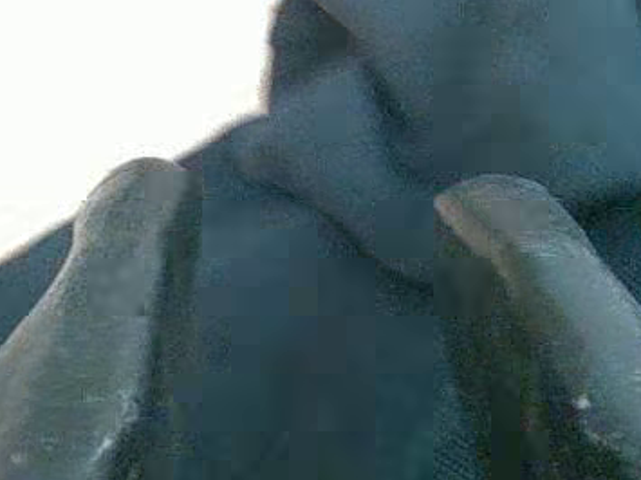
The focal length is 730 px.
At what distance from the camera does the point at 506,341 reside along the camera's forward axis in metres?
0.07

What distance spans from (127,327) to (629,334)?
1.75 inches

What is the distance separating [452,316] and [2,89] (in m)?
0.19

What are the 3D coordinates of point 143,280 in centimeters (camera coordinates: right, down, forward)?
(-1.7, 0.4, 6.8)

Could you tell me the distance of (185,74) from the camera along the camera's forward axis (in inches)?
9.23

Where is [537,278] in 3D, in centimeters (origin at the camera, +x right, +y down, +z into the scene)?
(2.1, 0.4, 7.4)

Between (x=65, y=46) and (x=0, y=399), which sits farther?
(x=65, y=46)

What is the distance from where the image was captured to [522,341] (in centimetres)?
7.3

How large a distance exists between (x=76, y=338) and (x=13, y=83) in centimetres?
19.5

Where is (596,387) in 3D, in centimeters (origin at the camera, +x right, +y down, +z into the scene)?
(2.3, 1.2, 6.4)

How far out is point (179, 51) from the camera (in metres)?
0.25

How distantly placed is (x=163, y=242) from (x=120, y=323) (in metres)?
0.01

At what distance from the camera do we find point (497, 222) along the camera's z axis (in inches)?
3.27

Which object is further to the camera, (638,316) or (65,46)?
(65,46)

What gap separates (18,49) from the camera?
249mm

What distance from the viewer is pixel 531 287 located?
0.07 m

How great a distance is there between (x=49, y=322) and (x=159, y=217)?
15mm

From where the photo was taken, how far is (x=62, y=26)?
26.2 centimetres

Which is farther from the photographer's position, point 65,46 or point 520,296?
point 65,46

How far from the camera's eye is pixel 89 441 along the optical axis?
2.18 inches
